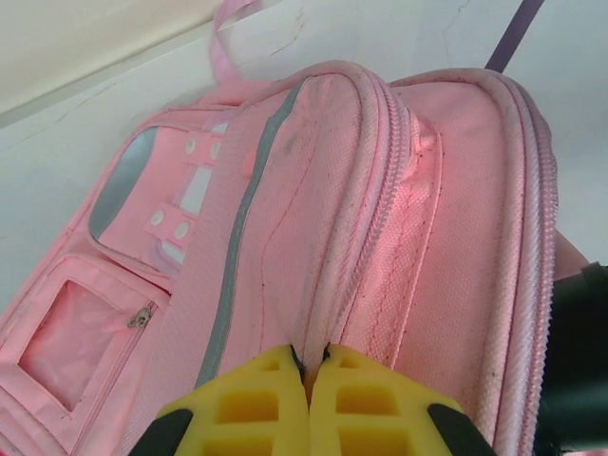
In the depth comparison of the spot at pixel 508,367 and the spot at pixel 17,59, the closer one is the spot at pixel 508,367.
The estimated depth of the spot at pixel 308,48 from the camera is forty-two centimetres.
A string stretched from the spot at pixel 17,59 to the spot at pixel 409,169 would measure fifty centimetres.
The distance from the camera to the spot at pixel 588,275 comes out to thirteen centimetres.
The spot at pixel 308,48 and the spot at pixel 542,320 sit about forty-one centimetres from each other.
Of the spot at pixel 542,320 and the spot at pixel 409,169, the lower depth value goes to the spot at pixel 542,320.
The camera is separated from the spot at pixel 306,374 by eight centimetres.
